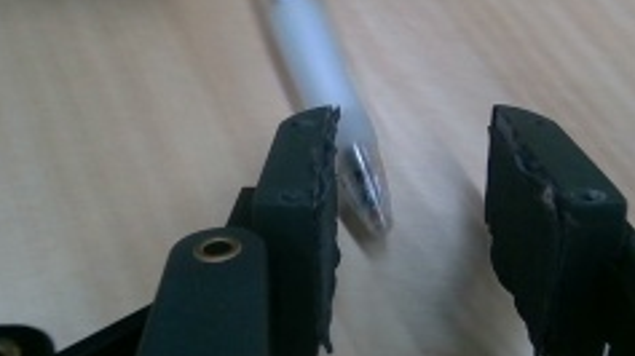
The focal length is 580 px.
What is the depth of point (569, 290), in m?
0.07
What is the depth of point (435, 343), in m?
0.10
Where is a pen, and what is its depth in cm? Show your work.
Pixel: (301, 33)
Edges: (268, 25), (320, 4)
Span in the image = √((320 - 268)² + (25 - 4)²) = 56 px
Real span ≈ 1.3 cm
Depth = focal length × real span / span in the image = 580 × 1.3 / 56 = 13.5 cm
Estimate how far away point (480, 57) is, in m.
0.13
